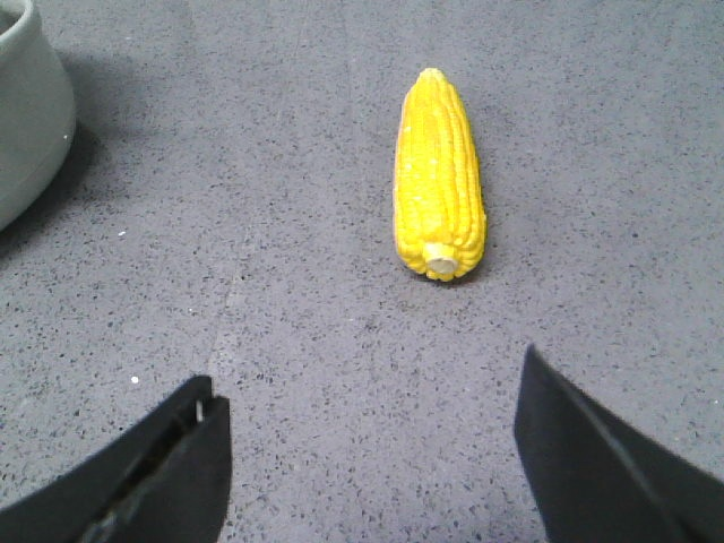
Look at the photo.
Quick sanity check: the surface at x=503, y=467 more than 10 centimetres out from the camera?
yep

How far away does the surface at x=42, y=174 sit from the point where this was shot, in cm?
Approximately 35.2 centimetres.

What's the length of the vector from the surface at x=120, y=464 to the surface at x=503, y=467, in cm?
Roughly 21.3 centimetres.

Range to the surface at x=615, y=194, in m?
Around 0.360 metres.

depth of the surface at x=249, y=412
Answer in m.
0.278 metres or so.

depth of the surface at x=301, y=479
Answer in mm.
About 257 millimetres from the camera.

